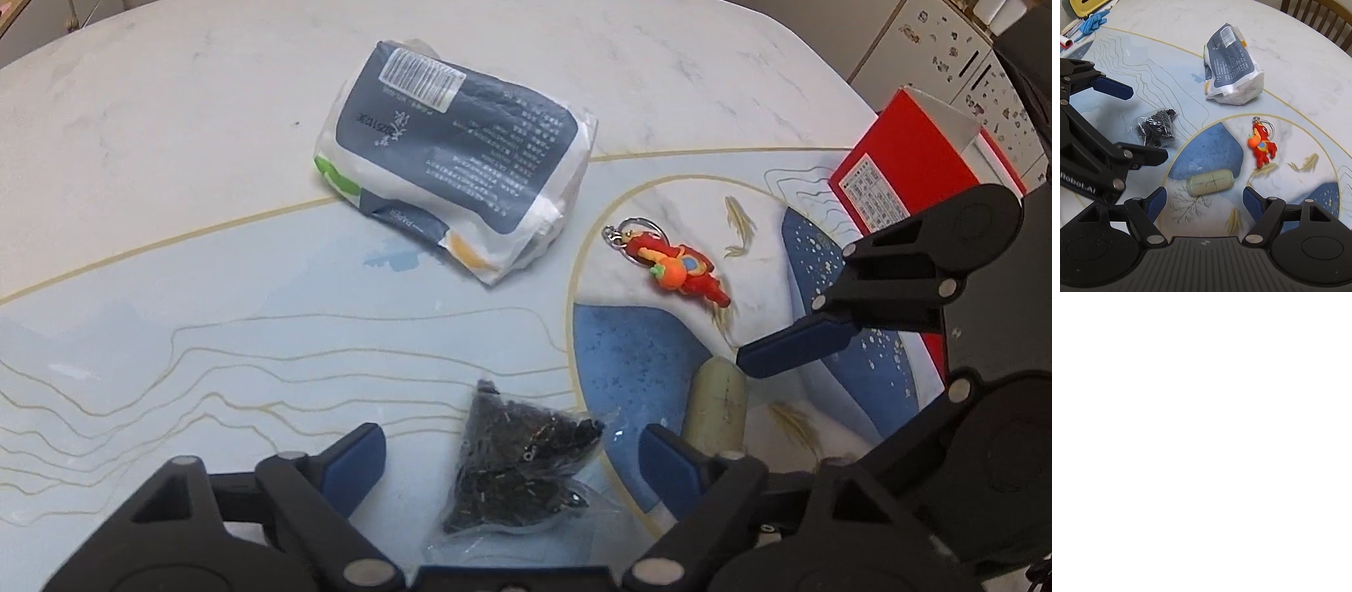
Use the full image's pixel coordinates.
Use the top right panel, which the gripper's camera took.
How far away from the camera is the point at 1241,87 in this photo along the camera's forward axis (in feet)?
0.594

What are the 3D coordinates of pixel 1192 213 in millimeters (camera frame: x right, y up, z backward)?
(-14, -75, -177)

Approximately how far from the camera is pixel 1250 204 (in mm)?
113

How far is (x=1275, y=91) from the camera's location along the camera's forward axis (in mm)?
225

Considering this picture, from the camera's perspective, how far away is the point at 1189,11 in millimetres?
306

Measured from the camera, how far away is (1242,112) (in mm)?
214

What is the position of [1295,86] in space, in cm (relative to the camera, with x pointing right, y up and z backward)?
(14.3, 9.6, -22.9)

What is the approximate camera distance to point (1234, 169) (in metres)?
0.192

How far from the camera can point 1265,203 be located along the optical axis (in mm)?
94

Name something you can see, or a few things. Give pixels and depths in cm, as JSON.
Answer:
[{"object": "pale green oblong bar", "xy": [1210, 183], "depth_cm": 17.1}, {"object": "bag", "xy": [1157, 130], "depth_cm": 18.1}]

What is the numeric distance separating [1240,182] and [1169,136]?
9.7 cm

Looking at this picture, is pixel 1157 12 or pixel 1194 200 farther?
pixel 1157 12

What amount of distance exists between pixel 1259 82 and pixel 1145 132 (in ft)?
0.463

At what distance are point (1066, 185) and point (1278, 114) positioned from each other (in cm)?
23.7

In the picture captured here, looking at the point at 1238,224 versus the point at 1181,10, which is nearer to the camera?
the point at 1238,224

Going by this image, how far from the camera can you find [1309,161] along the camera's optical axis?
0.628 ft

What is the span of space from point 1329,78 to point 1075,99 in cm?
48.1

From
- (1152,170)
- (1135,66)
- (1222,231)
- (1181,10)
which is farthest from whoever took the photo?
(1181,10)
